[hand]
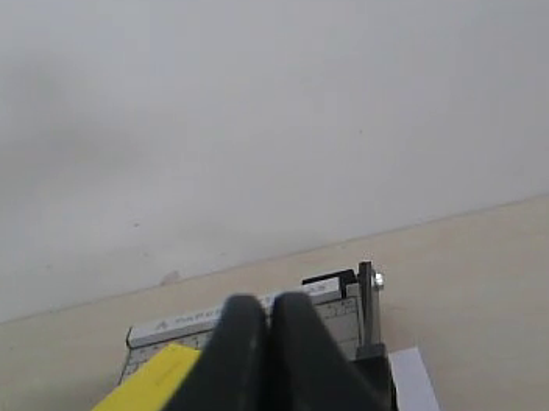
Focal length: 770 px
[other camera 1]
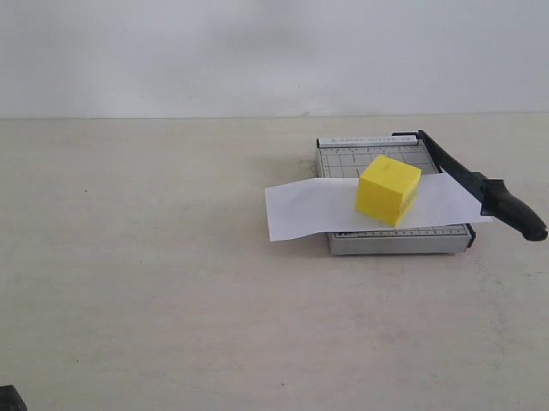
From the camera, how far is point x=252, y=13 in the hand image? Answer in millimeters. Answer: Approximately 615mm.
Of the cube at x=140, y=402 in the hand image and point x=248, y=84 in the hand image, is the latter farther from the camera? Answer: Yep.
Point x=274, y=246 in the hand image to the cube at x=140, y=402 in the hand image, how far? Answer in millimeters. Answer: Approximately 326mm.
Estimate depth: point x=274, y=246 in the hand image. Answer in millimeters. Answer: Approximately 718mm.
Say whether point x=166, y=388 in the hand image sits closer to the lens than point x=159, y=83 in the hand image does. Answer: Yep.
